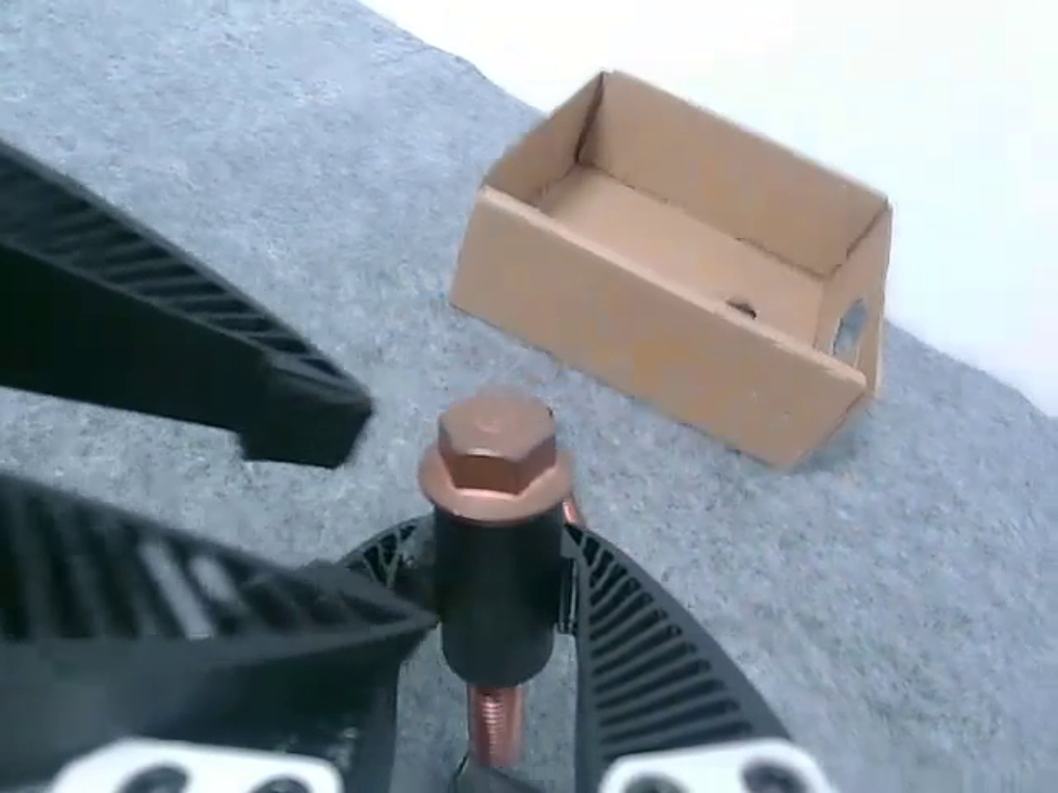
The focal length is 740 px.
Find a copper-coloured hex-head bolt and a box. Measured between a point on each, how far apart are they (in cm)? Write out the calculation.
Copper-coloured hex-head bolt: pixel (498, 470), depth ≈ 9.4 cm
Box: pixel (696, 265), depth ≈ 45.4 cm
Gap across the image ≈ 13.3 cm
Depth gap = 45.4 − 9.4 = 36.0 cm
Straight-line distance = √(gap across the image² + depth gap²) = √(13.3² + 36.0²) = 38.4 cm
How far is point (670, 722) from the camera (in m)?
0.08
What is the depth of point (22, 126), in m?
0.36
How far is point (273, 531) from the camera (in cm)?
26.6
